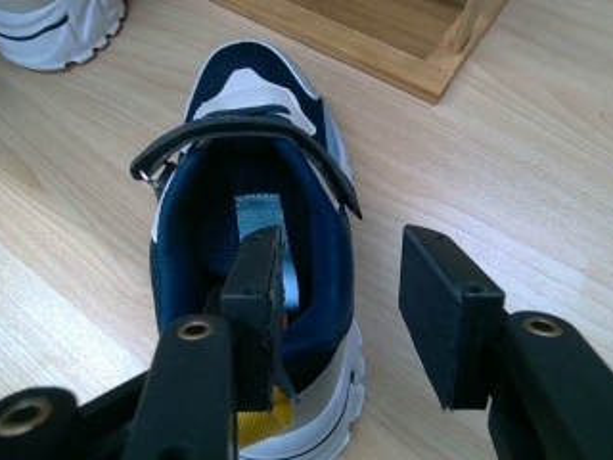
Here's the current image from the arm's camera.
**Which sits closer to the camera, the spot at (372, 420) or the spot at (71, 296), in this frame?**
The spot at (372, 420) is closer.

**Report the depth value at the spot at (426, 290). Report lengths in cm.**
Roughly 8.6 centimeters.

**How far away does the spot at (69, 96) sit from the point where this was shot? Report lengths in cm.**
Its depth is about 28.9 centimeters.

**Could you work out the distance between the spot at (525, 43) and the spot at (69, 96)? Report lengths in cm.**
The distance is about 31.6 centimeters.

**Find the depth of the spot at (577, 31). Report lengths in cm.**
28.1 centimeters or so.

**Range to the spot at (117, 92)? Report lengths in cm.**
It's about 28.8 centimeters away.

